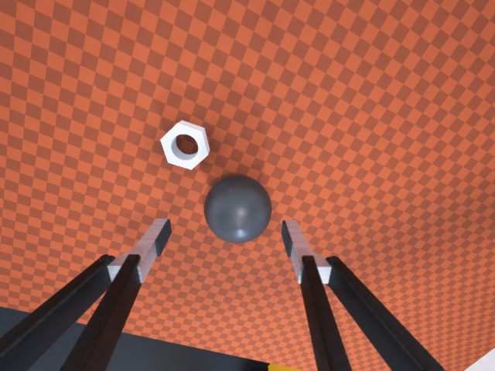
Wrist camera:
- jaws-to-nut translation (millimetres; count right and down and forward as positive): (-51, -40, 67)
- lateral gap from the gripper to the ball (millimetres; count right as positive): 8
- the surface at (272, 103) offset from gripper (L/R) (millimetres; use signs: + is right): 42
